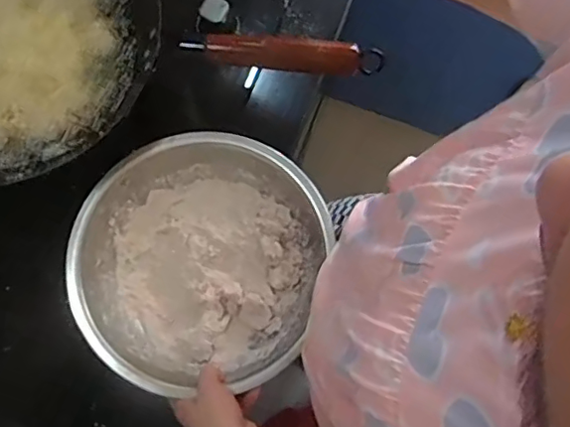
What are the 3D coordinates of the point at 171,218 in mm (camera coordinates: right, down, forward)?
(-135, 7, 678)

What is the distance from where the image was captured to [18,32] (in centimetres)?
62.5

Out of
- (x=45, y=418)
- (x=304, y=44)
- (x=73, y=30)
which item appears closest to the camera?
(x=304, y=44)

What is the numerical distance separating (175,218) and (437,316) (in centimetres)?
39.6

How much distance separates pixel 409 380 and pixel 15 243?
709mm

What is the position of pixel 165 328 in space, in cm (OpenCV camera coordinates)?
(-13.8, 13.3, 65.8)

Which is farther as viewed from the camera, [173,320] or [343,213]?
[343,213]

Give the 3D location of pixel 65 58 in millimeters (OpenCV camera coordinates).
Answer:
(-240, -170, 621)

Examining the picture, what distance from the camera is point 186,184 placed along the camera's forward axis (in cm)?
69.5

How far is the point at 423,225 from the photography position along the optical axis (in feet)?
1.31

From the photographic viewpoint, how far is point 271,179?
674mm

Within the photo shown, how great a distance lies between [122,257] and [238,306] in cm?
14.7

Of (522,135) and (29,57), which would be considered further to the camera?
(29,57)

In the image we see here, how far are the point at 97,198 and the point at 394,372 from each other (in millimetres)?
396

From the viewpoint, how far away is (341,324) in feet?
1.52

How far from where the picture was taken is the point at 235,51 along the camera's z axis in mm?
573

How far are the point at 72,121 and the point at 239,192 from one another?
204 mm

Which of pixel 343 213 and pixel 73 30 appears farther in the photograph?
pixel 343 213

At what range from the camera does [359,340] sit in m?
0.41

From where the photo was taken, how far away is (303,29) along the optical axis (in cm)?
78.4

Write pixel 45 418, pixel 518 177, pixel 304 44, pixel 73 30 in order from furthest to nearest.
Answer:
pixel 45 418 → pixel 73 30 → pixel 304 44 → pixel 518 177

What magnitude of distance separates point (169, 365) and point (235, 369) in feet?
0.24

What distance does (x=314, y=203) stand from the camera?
2.089 feet
